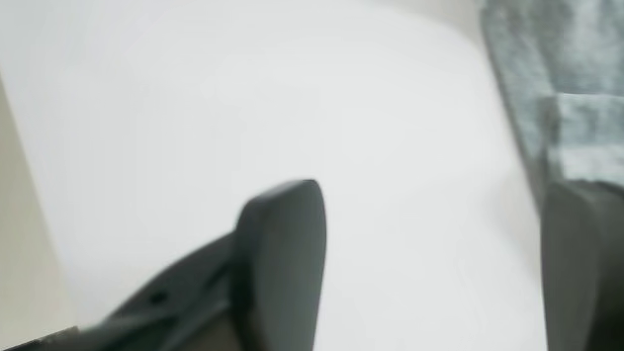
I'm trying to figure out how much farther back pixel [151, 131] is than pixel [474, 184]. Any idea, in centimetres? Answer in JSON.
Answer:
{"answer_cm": 7.4}
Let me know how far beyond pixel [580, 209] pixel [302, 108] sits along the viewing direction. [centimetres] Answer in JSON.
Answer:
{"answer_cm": 20.3}
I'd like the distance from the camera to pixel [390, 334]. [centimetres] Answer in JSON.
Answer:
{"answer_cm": 26.9}
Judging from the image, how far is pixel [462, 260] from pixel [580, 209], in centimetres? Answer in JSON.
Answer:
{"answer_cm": 17.3}
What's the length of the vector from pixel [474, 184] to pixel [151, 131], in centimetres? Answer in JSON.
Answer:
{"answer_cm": 17.6}
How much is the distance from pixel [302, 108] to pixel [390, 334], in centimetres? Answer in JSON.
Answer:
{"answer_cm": 12.3}
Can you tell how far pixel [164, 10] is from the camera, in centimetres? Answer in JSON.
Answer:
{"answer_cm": 31.7}
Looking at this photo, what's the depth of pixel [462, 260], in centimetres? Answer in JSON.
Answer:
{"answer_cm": 25.1}
